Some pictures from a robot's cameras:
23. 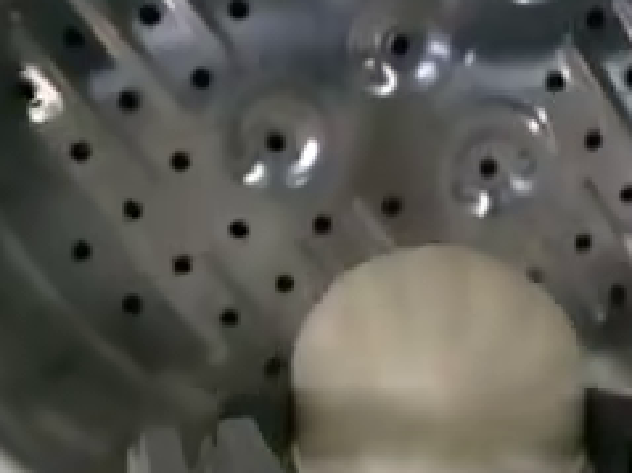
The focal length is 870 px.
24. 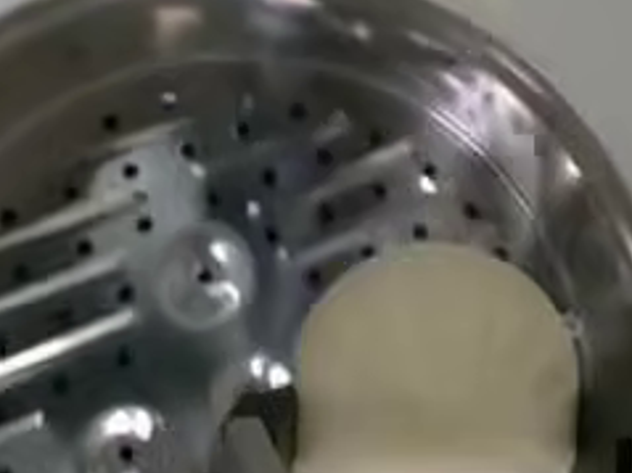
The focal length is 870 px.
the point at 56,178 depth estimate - 0.346 metres
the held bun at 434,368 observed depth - 0.213 metres
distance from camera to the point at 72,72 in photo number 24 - 0.327 metres
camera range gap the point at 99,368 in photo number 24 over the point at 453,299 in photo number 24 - 0.119 metres
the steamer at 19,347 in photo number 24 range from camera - 0.340 metres
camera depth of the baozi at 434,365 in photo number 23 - 0.214 metres
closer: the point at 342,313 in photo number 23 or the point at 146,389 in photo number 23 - the point at 342,313 in photo number 23
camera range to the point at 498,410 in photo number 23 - 0.210 metres
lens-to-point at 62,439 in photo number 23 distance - 0.245 metres
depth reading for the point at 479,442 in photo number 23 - 0.208 metres
